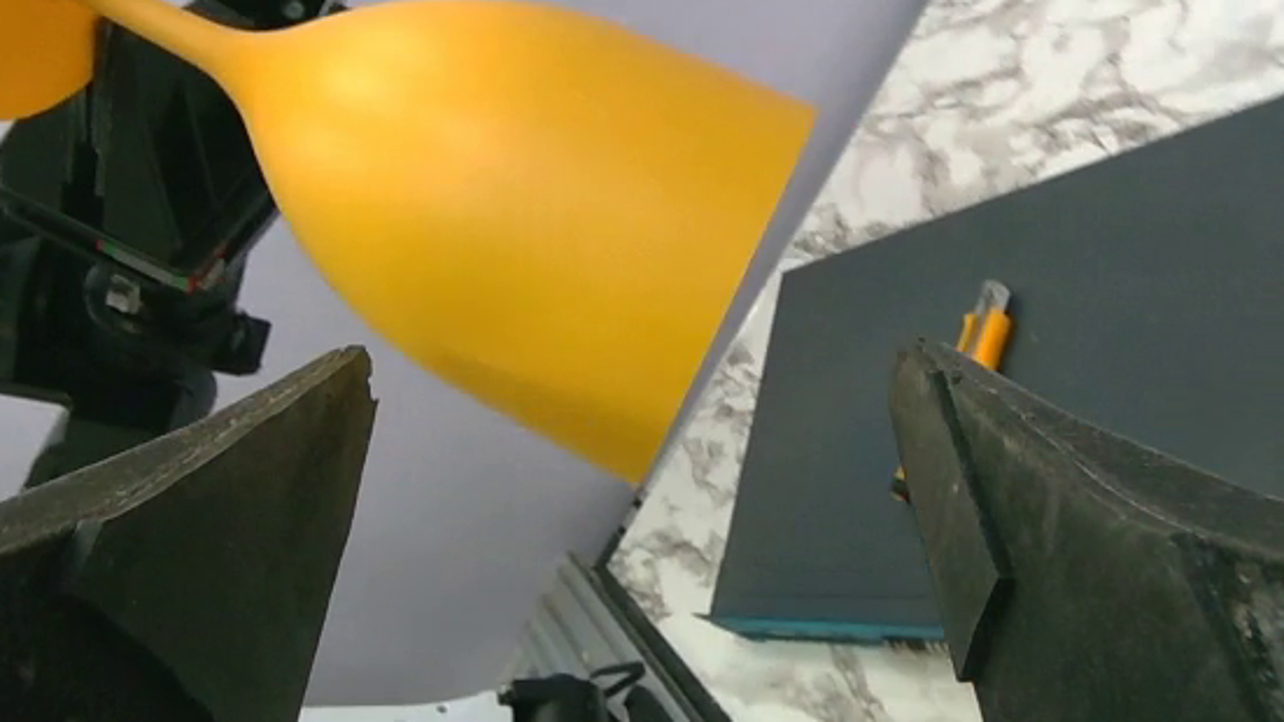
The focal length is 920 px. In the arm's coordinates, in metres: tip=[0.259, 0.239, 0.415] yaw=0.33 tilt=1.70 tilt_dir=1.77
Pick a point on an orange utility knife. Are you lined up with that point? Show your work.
Orange utility knife: at (986, 322)
Going straight down, the gripper lands at: (635, 366)
Error right in the picture ≈ -0.070 m (as if seen from straight overhead; perspective puts the point's pixel right of the landing spot)
Error up in the picture ≈ 0.295 m
Picture right, in the arm's axes = (cos(yaw), sin(yaw)) = (cos(0.33), sin(0.33)) = (0.946, 0.324)
Picture up, in the arm's axes = (-sin(yaw), cos(yaw)) = (-0.324, 0.946)
Move = error right * picture right + error up * picture up = -0.070 * (0.946, 0.324) + 0.295 * (-0.324, 0.946) = (-0.162, 0.256) m
Goal = tip + move = (0.259, 0.239) + (-0.162, 0.256) = (0.097, 0.495) m
Length of the move = sqrt((-0.162)^2 + 0.256^2) = 0.303 m
Lined up (within 0.02 m)? 0.303 >= 0.02, so no
